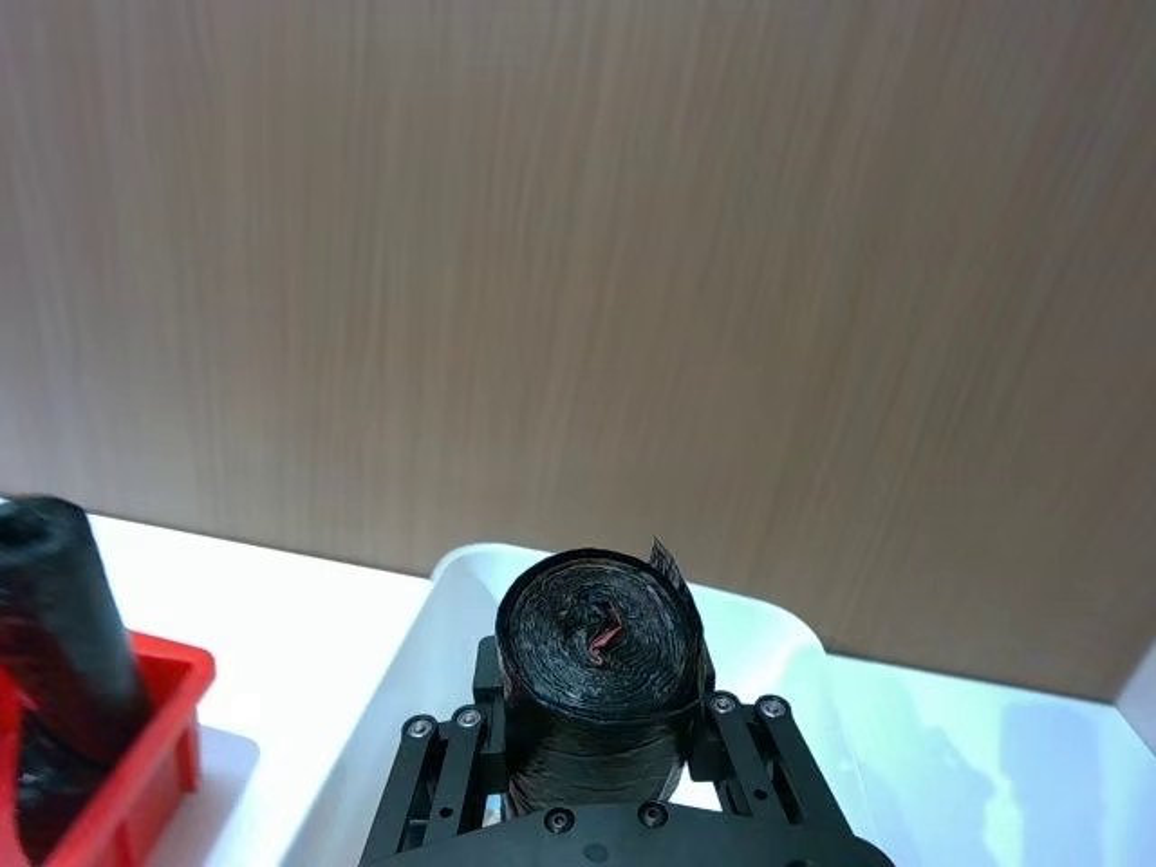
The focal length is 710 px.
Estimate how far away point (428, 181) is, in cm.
40.8
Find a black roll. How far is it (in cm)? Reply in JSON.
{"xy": [604, 660], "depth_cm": 12.9}
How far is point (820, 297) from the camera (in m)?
0.416
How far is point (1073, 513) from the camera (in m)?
0.459
